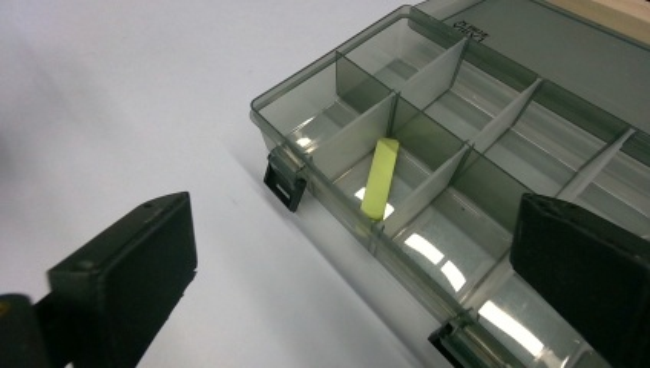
**Question:** Estimate how far from the lens the yellow-green stick seen at x=379, y=178 is. Give it in cm. Answer in JSON.
**Answer:** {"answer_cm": 19.4}

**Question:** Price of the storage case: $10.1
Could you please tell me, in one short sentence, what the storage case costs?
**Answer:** The storage case costs $10.1.

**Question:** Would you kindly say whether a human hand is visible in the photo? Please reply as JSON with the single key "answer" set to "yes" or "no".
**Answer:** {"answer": "no"}

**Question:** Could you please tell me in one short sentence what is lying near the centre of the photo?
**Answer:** It is a small yellow-green stick-shaped piece.

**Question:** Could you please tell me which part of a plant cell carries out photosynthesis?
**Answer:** The chloroplast

**Question:** Depth comparison between point x=552, y=129 and point x=215, y=296: which is farther? Answer in JSON.
**Answer:** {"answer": "point x=552, y=129"}

**Question:** Calculate the distance from the box seen at x=460, y=177 to the yellow-green stick seen at x=379, y=178. Give it in cm. Answer in JSON.
**Answer:** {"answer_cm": 4.4}

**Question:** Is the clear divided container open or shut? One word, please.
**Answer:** Open

